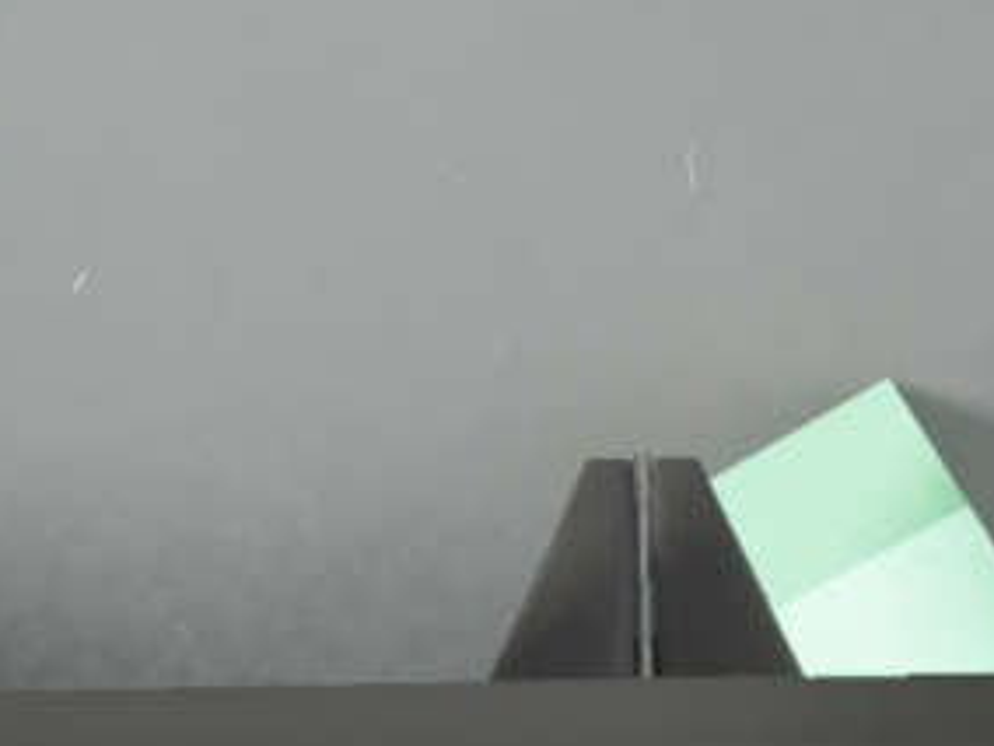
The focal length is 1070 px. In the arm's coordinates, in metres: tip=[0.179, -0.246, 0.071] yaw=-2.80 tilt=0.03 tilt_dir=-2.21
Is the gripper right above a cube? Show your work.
Cube: pixel (876, 551)
Spot straight below the gripper: (624, 227)
Gap right in the picture ≈ 0.039 m
Gap up in the picture ≈ -0.043 m
Picture right, in the arm's axes = (cos(yaw), sin(yaw)) = (cos(-2.80), sin(-2.80)) = (-0.942, -0.335)
Picture up, in the arm's axes = (-sin(yaw), cos(yaw)) = (0.335, -0.942)
Move = gap right × picture right + gap up × picture up = 0.039 × (-0.942, -0.335) + (-0.043) × (0.335, -0.942) = (-0.051, 0.027) m
Target = tip + move = (0.179, -0.246) + (-0.051, 0.027) = (0.128, -0.219) m
Distance to move = √((-0.051)² + 0.027²) = 0.058 m
Lined up (within 0.02 m)? 0.058 ≥ 0.02, so no
